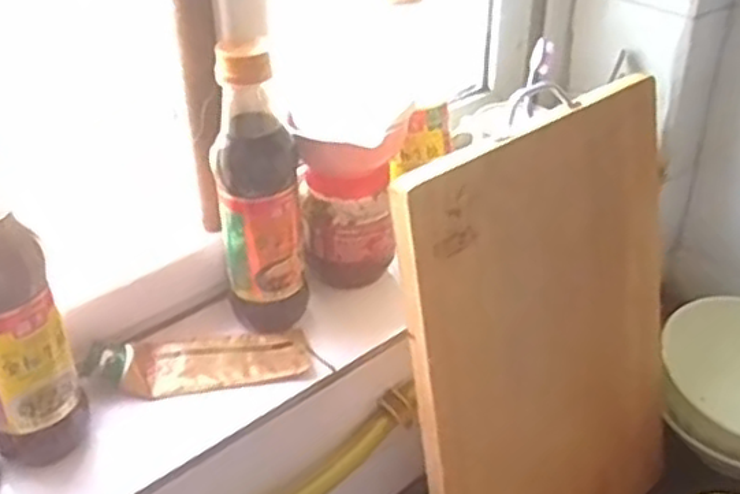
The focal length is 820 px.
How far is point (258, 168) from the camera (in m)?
0.610
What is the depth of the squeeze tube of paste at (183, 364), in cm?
63.3
